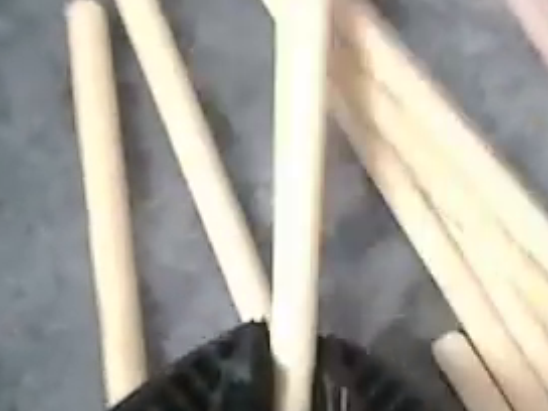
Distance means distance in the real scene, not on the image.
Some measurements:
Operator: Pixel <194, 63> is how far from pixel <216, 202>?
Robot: 2.4cm
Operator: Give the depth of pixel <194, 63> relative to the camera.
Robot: 15.2cm
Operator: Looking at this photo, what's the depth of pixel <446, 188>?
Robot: 14.8cm
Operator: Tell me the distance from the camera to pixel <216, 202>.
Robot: 14.6cm
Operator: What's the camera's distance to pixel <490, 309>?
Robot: 14.6cm
